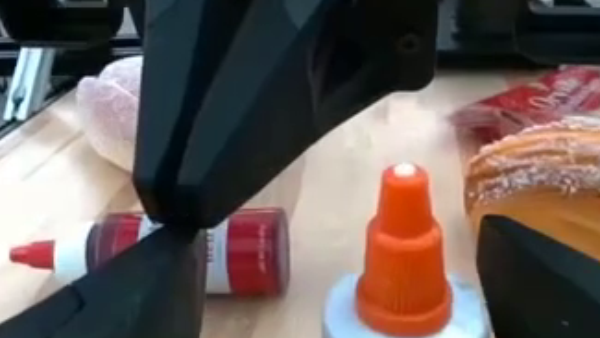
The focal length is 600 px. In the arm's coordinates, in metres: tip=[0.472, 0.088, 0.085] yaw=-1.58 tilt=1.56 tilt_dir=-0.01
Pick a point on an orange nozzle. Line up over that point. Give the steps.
Orange nozzle: pixel (401, 241)
Going straight down, the gripper lands: below the picture
Error right in the picture ≈ 0.007 m
Error up in the picture ≈ -0.020 m, ignoring height (the point only appears above the landing spot because of the viewpoint)
Picture right, in the arm's axes = (cos(yaw), sin(yaw)) = (cos(-1.58), sin(-1.58)) = (-0.009, -1.000)
Picture up, in the arm's axes = (-sin(yaw), cos(yaw)) = (1.000, -0.009)
Move = error right · picture right + error up · picture up = 0.007 · (-0.009, -1.000) + (-0.020) · (1.000, -0.009) = (-0.020, -0.007) m
Target = tip + move = (0.472, 0.088) + (-0.020, -0.007) = (0.452, 0.081) m
Distance to move = √((-0.020)² + (-0.007)²) = 0.021 m
Lined up before moving (within 0.02 m)? 0.021 ≥ 0.02, so no
